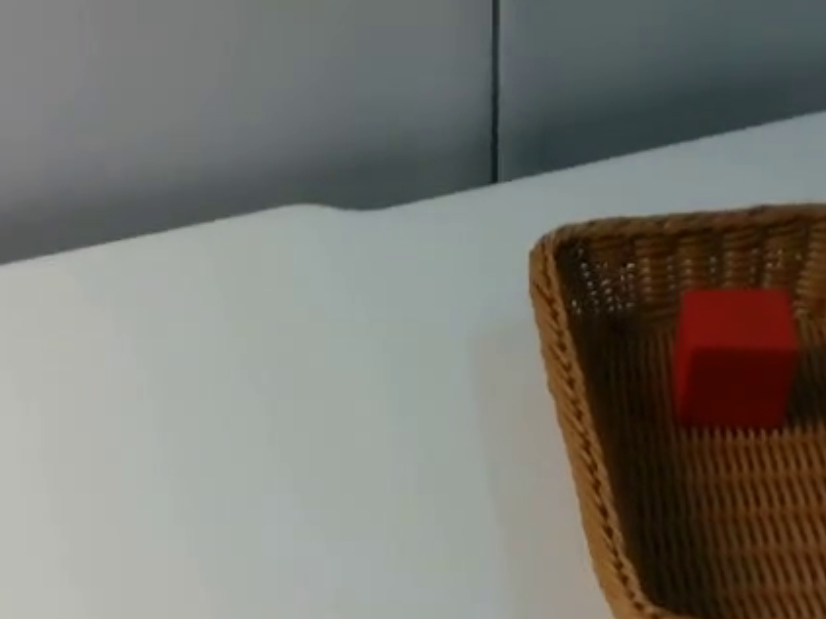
Prompt: Do you know how wide the cube at (733,358) is? Report lengths in m.
Response: 0.06m

Prompt: How far from the camera would you say the basket at (604,471) is? Report lengths in m.
Response: 0.52m

Prompt: How far is the cube at (733,358) to the basket at (604,471)? Report lengths in m.
Response: 0.11m

